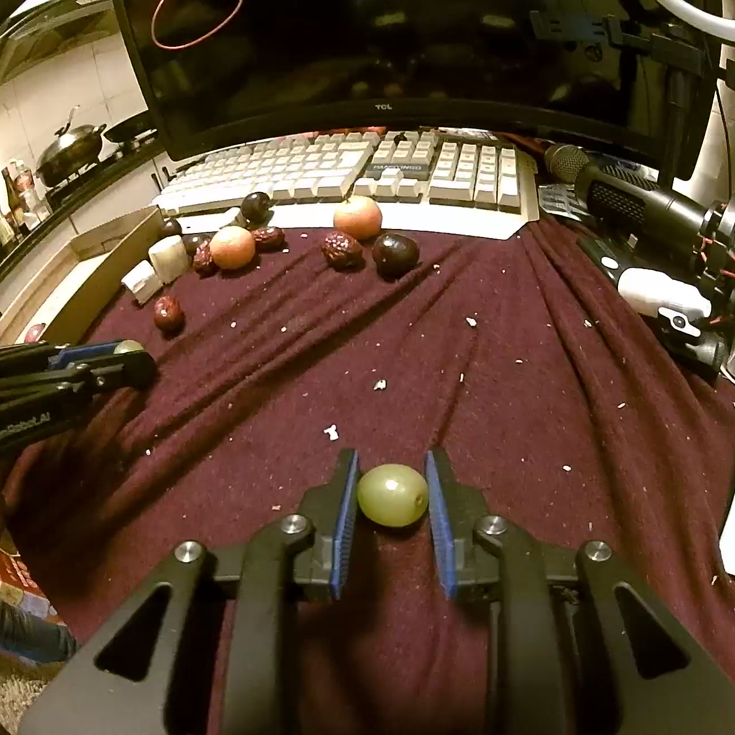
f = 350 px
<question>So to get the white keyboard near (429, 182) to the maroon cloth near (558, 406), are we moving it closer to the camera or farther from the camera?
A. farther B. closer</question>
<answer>B</answer>
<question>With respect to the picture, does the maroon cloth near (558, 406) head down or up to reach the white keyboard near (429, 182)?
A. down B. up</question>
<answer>B</answer>
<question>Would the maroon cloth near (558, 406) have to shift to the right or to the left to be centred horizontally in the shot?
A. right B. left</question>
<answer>B</answer>
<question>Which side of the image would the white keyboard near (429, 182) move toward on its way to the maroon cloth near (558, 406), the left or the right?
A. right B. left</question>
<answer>A</answer>
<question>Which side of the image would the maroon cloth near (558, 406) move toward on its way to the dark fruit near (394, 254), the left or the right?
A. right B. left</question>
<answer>B</answer>
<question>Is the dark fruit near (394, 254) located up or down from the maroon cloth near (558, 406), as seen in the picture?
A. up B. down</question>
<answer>A</answer>
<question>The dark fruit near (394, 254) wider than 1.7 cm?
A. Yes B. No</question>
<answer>A</answer>
